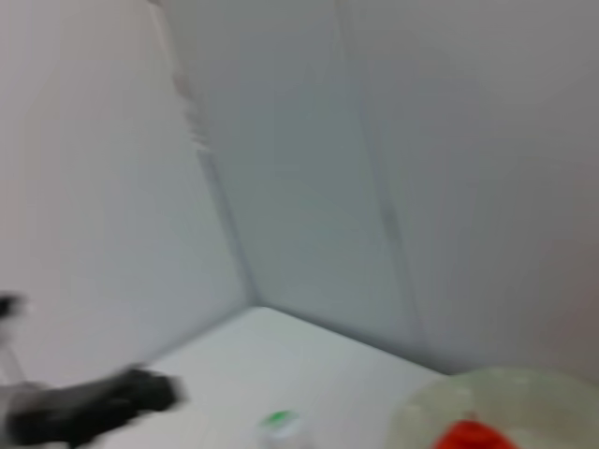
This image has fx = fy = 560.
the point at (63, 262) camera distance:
82.8 centimeters
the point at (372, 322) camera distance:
83.5 centimeters
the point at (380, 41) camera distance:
61.4 centimeters
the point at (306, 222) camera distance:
85.9 centimeters
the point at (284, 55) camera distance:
73.3 centimeters
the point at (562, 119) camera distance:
50.4 centimeters
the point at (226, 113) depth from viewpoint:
90.5 centimeters
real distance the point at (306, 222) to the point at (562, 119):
42.9 centimeters
